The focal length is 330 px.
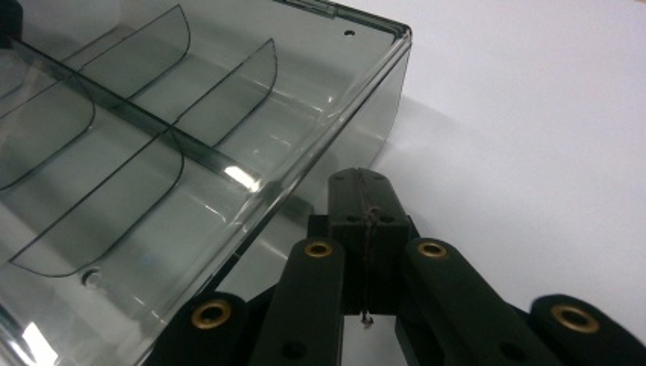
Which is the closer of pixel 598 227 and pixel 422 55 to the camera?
pixel 598 227

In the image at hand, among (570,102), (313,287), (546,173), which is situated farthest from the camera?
(570,102)

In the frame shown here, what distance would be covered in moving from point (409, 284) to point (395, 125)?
0.096 m

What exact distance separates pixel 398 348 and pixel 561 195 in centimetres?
8.7

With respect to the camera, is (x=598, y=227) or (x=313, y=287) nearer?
(x=313, y=287)

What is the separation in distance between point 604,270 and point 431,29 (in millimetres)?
145

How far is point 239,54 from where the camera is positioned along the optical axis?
180 mm

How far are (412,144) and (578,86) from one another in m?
0.092

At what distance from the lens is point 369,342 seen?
96mm

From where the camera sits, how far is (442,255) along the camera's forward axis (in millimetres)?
67

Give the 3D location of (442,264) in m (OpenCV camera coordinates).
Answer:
(0.023, 0.016, 0.064)

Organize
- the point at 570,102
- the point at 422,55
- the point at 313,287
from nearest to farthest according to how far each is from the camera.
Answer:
the point at 313,287 → the point at 570,102 → the point at 422,55

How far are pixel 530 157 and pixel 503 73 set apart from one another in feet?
0.177

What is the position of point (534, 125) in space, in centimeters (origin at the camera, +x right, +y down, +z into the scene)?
(9.4, -2.5, 14.6)

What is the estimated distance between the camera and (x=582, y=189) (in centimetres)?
12.7

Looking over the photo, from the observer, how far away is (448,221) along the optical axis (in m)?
0.122

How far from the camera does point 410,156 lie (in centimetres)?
13.9

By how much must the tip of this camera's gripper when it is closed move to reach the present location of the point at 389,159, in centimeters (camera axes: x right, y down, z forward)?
(1.9, -1.6, 2.6)

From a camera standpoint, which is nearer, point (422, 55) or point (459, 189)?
point (459, 189)

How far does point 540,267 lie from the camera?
11.1 cm

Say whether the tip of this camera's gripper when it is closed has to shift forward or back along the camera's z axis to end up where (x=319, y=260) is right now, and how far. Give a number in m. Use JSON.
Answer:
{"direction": "back", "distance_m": 0.047}

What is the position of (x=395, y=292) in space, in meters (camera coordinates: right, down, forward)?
(0.016, 0.025, 0.075)

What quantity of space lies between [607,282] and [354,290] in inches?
3.63

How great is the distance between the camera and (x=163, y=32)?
19.7cm

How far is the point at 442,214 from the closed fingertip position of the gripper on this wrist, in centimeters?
3.8

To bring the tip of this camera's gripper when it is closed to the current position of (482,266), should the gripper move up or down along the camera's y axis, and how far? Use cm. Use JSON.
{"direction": "down", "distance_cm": 2.2}

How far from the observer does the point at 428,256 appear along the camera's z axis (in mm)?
66
